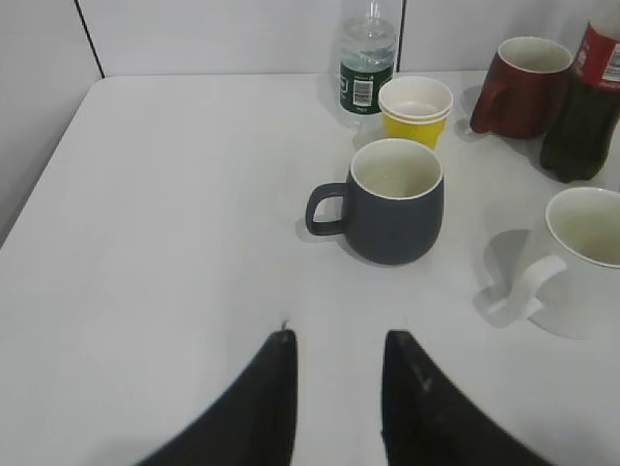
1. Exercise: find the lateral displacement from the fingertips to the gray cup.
0.047 m to the right
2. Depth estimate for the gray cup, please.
0.388 m
